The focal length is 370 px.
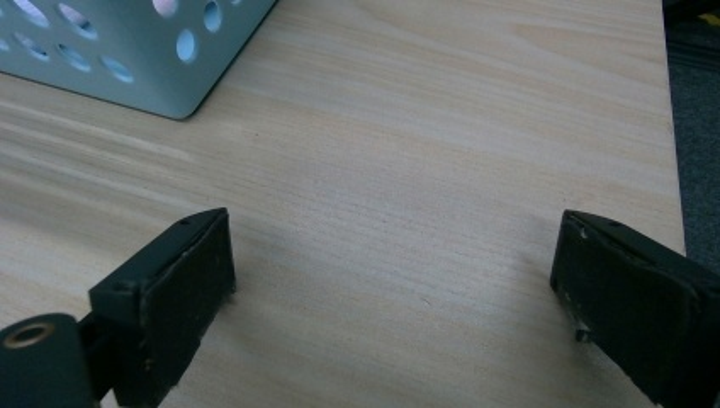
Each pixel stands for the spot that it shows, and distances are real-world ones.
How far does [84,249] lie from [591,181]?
15.3cm

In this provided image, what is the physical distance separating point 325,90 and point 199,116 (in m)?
0.04

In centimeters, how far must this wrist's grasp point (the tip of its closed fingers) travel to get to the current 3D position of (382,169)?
1.8

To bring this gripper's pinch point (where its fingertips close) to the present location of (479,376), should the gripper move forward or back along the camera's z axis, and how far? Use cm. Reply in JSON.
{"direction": "back", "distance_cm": 2.3}

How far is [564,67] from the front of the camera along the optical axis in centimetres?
13.8

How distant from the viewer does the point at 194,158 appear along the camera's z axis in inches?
4.69

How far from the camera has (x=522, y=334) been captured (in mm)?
94

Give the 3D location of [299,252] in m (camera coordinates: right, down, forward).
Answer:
(-0.017, 0.014, 0.104)

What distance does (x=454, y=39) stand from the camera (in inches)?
5.71

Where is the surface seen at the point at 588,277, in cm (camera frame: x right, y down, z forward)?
(4.7, 1.5, 7.6)

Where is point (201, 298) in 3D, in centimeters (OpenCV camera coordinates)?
(-3.1, 1.9, 7.3)

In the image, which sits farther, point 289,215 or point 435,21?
point 435,21

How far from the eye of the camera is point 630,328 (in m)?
0.07

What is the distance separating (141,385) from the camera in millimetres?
59

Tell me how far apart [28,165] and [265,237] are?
0.274ft

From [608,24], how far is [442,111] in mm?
86

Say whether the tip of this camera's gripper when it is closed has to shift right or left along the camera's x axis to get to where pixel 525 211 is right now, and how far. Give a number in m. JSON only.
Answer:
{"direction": "right", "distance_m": 0.041}

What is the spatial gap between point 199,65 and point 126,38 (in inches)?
1.00

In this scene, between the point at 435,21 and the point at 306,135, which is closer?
the point at 306,135

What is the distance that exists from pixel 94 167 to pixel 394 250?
9.9 centimetres

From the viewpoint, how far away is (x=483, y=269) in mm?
102

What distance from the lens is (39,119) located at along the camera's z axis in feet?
0.42

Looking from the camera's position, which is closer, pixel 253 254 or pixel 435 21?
pixel 253 254

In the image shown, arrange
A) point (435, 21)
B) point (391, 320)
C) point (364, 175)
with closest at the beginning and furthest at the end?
1. point (391, 320)
2. point (364, 175)
3. point (435, 21)

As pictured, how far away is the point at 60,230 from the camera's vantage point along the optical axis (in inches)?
4.24

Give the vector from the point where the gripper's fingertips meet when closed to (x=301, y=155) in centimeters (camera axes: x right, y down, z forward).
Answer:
(-2.8, -2.2, 0.7)

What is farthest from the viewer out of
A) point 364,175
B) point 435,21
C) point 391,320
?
point 435,21
